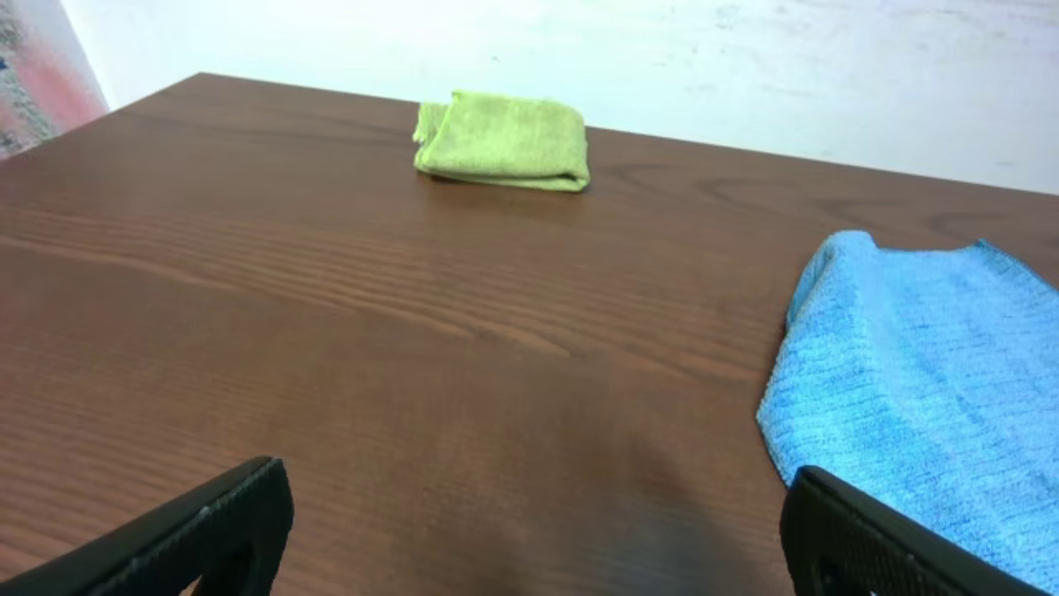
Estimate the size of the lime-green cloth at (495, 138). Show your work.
Real size ≈ 15.7 cm
Edge pixels: (416, 131), (585, 148)
Apparent size = √((585 − 416)² + (148 − 131)²) = 170 px
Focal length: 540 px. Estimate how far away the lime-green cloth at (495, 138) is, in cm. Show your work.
Distance from the camera = focal length × real size ÷ apparent size = 540 × 15.7 ÷ 170 = 49.9 cm
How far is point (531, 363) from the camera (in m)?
0.32
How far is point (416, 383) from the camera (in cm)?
30.2
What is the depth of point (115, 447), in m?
0.26
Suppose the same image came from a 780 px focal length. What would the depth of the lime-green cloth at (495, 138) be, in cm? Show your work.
Distance from the camera = focal length × real size ÷ apparent size = 780 × 15.7 ÷ 170 = 72.0 cm
